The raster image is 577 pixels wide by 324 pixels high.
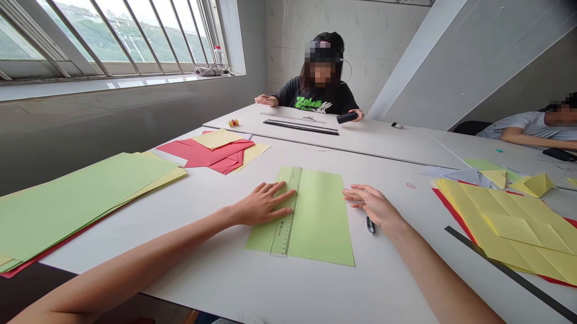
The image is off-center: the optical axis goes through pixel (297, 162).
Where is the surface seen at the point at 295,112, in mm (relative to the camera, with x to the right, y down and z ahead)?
(-11, -455, 981)

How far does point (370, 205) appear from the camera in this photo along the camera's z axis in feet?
0.91

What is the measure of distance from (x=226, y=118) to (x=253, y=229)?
70.1 centimetres

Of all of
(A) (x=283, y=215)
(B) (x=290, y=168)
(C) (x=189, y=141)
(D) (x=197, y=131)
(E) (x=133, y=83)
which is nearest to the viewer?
(A) (x=283, y=215)

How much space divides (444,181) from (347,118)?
53.7 cm

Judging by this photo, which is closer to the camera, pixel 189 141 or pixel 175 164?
pixel 175 164

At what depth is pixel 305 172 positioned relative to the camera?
1.551 feet

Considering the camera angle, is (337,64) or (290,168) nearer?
(290,168)

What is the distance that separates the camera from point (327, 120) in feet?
2.91

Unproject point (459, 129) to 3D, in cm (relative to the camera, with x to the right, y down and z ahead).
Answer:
(150.6, -40.4, 132.0)

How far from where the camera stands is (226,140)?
57.2cm

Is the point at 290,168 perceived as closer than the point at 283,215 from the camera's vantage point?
No

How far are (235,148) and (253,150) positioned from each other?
0.212 feet

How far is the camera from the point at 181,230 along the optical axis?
0.24 metres

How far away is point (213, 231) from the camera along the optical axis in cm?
25.0

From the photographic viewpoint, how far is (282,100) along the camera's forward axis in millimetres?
1044

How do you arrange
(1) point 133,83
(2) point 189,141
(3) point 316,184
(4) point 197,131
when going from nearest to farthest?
(3) point 316,184
(2) point 189,141
(4) point 197,131
(1) point 133,83

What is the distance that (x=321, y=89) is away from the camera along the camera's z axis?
87.5 cm

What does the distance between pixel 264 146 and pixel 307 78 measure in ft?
2.13

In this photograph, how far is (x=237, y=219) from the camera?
0.887 feet

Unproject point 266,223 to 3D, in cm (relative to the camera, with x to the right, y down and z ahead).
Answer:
(-6.9, 18.1, 31.3)

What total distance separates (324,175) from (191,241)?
1.184ft

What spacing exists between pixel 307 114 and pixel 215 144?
2.175ft
